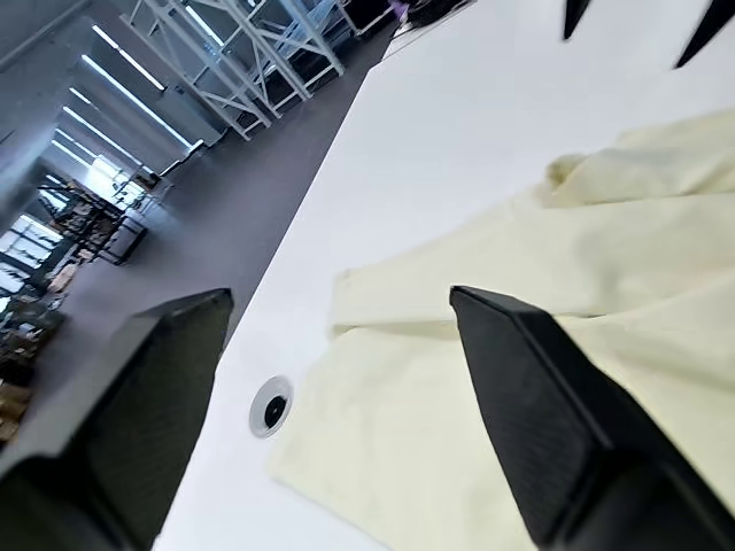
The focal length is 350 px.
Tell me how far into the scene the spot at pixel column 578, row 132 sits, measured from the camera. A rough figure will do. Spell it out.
thirty-two centimetres
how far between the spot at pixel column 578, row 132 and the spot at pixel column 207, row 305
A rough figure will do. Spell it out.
thirty-six centimetres
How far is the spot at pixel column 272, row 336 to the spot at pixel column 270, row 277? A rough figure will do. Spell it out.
fifteen centimetres
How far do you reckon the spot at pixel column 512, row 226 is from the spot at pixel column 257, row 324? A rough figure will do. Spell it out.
thirty-seven centimetres
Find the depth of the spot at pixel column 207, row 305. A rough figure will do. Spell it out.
eight centimetres
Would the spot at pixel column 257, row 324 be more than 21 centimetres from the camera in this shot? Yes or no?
yes
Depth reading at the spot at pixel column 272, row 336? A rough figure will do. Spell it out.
forty-six centimetres
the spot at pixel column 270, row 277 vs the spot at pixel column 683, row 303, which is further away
the spot at pixel column 270, row 277
